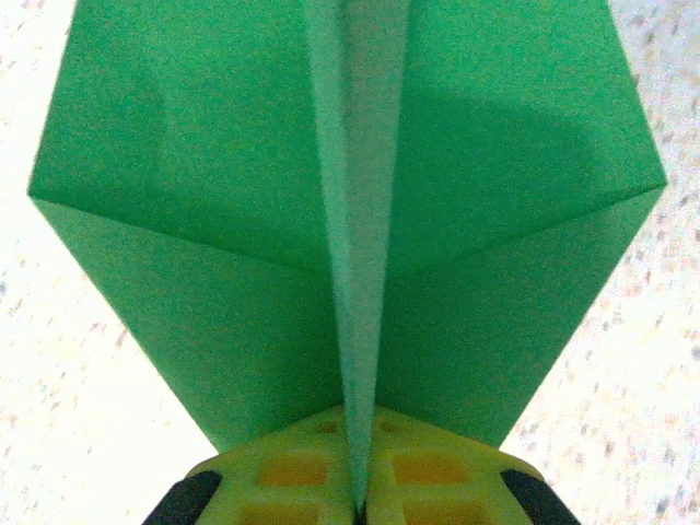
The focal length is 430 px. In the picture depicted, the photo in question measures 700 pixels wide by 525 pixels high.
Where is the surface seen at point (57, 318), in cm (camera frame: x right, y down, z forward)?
(-11.6, 2.0, 16.7)

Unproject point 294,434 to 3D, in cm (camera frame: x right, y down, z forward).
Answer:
(-1.0, 3.0, 7.6)

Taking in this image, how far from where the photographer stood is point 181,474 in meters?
0.165

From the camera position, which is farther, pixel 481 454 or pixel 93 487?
pixel 93 487

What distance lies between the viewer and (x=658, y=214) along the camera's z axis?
5.13 inches

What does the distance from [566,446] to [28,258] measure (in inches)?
8.23

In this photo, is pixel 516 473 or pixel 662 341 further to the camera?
pixel 662 341

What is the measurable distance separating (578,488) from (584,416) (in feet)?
0.083

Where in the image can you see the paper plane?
(350,219)

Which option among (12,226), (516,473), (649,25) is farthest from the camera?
(12,226)

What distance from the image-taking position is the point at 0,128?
162 millimetres

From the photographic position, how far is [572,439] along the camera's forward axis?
0.141 meters

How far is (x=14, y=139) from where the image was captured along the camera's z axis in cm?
16.2

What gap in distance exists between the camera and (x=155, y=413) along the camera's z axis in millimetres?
164

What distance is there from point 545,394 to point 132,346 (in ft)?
0.491

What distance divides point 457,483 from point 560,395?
0.319 ft

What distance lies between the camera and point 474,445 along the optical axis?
0.071m

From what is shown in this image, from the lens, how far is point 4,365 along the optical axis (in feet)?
0.565
